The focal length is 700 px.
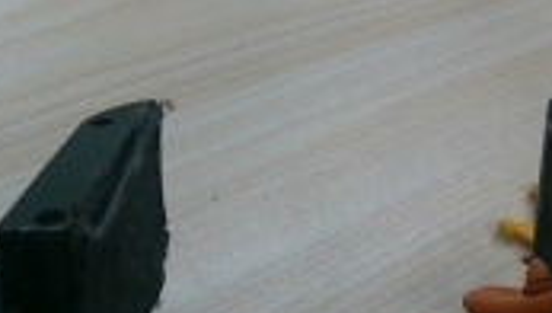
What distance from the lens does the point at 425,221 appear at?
171 millimetres

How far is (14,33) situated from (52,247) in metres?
0.129

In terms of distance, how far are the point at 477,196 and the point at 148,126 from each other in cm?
10.9

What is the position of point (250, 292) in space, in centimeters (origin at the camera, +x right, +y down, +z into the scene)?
(-0.5, 2.9, 15.5)

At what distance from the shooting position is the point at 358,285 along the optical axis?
160 millimetres

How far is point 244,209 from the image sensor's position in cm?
16.6

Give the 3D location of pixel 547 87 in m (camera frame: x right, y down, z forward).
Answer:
(0.081, -0.021, 0.203)

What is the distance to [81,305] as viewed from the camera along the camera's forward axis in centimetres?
7.2

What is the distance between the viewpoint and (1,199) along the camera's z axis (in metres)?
0.158

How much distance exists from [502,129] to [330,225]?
61 mm

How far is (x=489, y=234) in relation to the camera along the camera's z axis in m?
0.172

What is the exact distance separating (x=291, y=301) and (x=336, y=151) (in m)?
0.042

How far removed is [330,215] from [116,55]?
0.233 feet

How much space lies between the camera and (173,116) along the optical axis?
0.177m

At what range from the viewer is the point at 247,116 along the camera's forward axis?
0.181 meters

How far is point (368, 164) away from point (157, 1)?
0.077 meters

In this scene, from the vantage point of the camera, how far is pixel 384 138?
0.601 ft

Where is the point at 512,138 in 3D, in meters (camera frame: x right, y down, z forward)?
(0.065, -0.005, 0.190)
